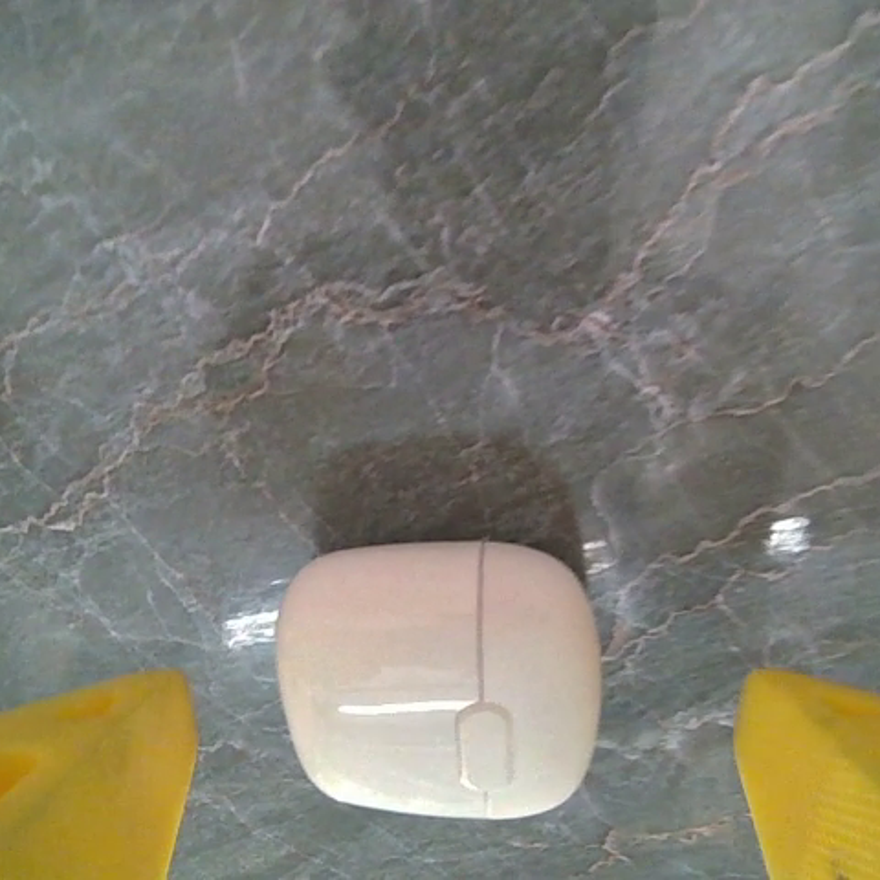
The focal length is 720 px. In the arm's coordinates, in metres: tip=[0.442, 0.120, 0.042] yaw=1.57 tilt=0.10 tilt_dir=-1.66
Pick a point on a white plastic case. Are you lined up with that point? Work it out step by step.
White plastic case: at (440, 675)
Spot straight below the gripper: (465, 698)
Gap right in the picture ≈ -0.004 m
Gap up in the picture ≈ 0.004 m
Picture right, in the arm's axes = (cos(yaw), sin(yaw)) = (cos(1.57), sin(1.57)) = (0.001, 1.000)
Picture up, in the arm's axes = (-sin(yaw), cos(yaw)) = (-1.000, 0.001)
Move = gap right * picture right + gap up * picture up = -0.004 * (0.001, 1.000) + 0.004 * (-1.000, 0.001) = (-0.004, -0.004) m
Target = tip + move = (0.442, 0.120) + (-0.004, -0.004) = (0.438, 0.116) m
Distance to move = sqrt((-0.004)^2 + (-0.004)^2) = 0.006 m
Lined up (within 0.02 m)? 0.006 < 0.02, so yes
